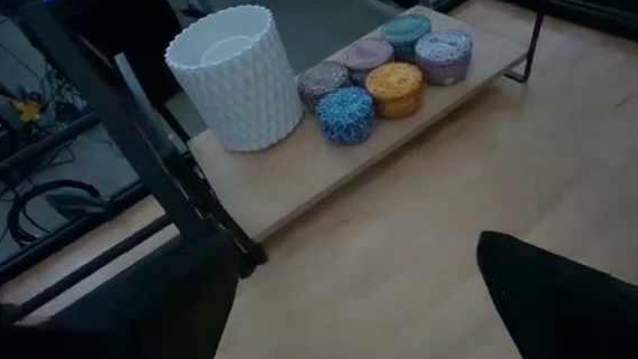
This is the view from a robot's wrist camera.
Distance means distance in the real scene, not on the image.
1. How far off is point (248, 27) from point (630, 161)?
42.2 cm.
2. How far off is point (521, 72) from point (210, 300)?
51.2 cm.
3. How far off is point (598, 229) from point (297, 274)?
28.5 cm.
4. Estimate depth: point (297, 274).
37.0 cm.
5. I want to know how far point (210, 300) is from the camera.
8.5 cm.
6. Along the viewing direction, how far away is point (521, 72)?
47.0 cm.
